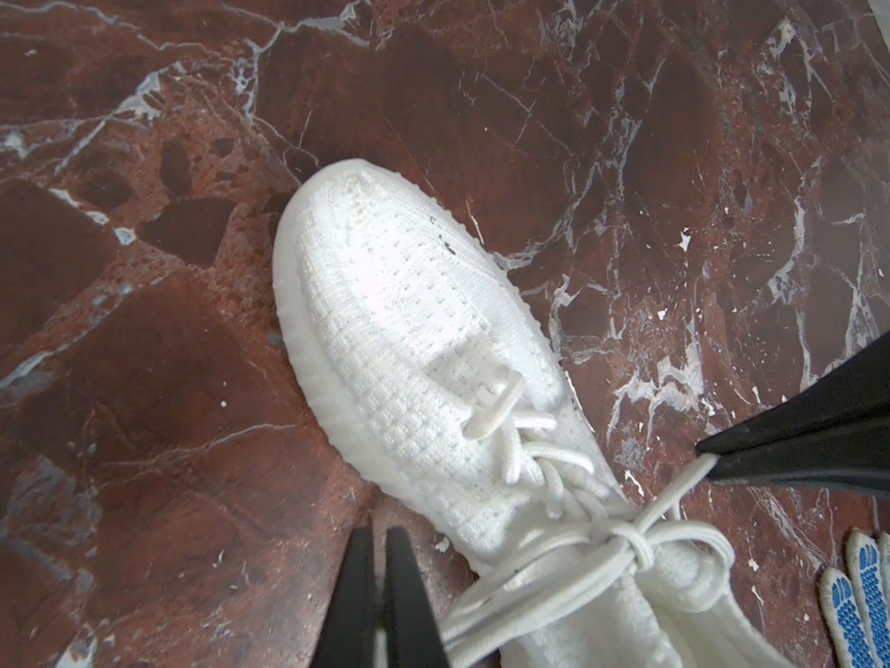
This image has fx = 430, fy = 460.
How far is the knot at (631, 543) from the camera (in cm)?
11.6
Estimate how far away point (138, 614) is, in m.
0.131
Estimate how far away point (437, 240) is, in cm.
15.5
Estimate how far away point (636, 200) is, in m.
0.246
